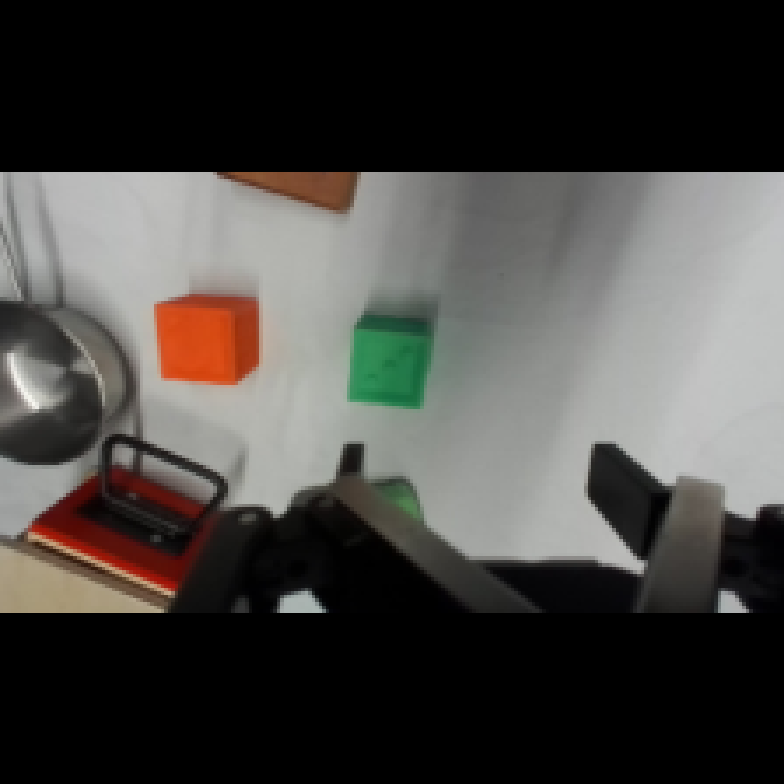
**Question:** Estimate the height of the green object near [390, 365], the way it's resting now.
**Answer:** The green object near [390, 365] stands 5.3 cm high.

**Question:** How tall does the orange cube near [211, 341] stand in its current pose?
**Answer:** As it sits, the orange cube near [211, 341] is 4.9 cm tall.

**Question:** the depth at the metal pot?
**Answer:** The distance from the camera to the metal pot is 36.3 cm.

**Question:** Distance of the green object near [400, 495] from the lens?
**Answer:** The distance from the camera to the green object near [400, 495] is 36.9 cm.

